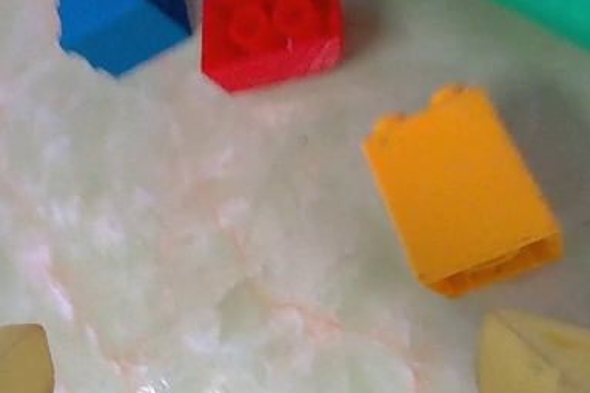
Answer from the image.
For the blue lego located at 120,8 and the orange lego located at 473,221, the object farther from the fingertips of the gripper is the blue lego.
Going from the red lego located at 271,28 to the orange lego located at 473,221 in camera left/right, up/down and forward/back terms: 4.2 cm to the right, 5.0 cm down and 6.0 cm back.
